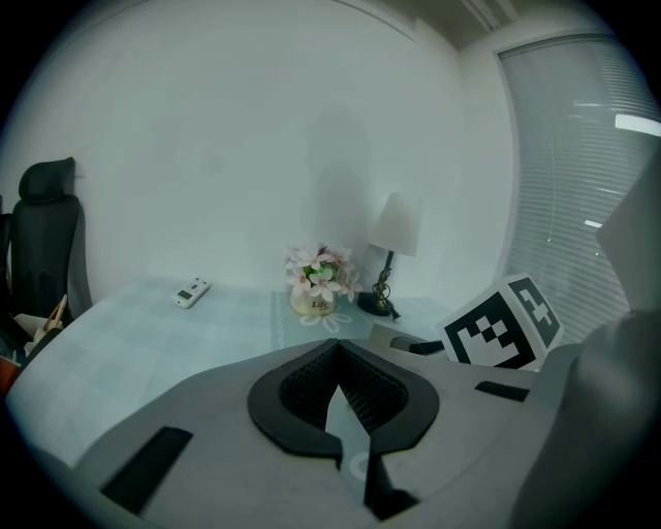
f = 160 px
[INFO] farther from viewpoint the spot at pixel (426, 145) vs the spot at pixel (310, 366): the spot at pixel (426, 145)
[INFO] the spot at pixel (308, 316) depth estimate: 38 centimetres
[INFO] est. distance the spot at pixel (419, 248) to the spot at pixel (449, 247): 20 centimetres
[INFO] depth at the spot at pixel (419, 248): 62 centimetres
